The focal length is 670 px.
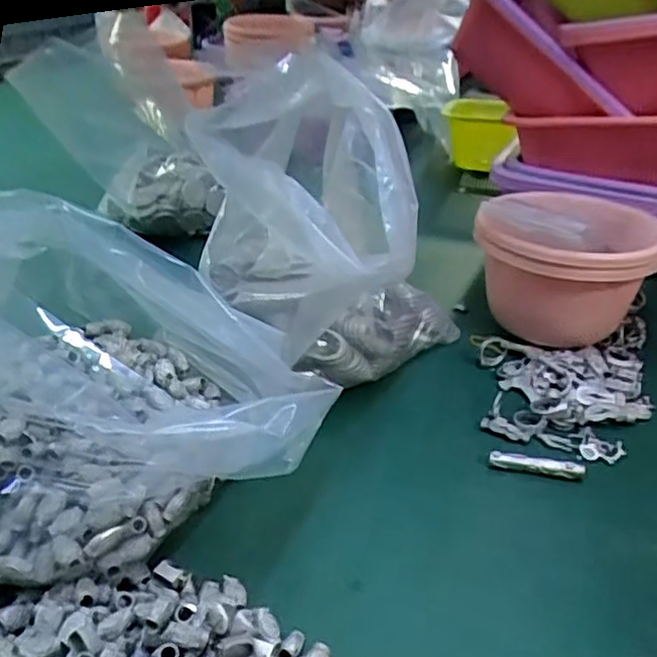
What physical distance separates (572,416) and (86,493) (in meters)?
0.326

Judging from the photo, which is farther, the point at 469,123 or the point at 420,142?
the point at 420,142

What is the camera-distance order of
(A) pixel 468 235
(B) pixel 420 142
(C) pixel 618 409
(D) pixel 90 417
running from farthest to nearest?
(B) pixel 420 142
(A) pixel 468 235
(C) pixel 618 409
(D) pixel 90 417

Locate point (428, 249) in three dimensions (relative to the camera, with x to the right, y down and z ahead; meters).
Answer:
(0.106, -0.083, 0.700)

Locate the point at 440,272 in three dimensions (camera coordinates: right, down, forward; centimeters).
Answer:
(11.0, -5.5, 65.1)

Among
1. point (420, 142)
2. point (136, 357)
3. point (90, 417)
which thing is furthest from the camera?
point (420, 142)

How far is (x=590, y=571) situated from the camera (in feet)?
1.228

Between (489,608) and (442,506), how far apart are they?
0.075 m

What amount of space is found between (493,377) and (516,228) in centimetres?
11.8

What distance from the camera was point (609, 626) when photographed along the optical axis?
34.8 cm

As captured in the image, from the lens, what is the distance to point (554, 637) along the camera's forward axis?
0.344 meters

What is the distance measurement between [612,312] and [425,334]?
0.482ft

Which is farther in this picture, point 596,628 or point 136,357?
point 136,357

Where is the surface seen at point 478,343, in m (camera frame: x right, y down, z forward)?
(0.128, 0.013, 0.569)

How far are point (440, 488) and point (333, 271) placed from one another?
6.36 inches

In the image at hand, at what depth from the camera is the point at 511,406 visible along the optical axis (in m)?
0.495

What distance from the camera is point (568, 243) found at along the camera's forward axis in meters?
0.481

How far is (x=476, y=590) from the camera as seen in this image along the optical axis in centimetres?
36.9

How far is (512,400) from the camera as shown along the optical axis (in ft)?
1.640

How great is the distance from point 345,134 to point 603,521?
0.992ft

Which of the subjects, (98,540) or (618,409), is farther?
(618,409)

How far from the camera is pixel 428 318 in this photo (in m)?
0.545

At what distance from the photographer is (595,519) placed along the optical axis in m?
0.405
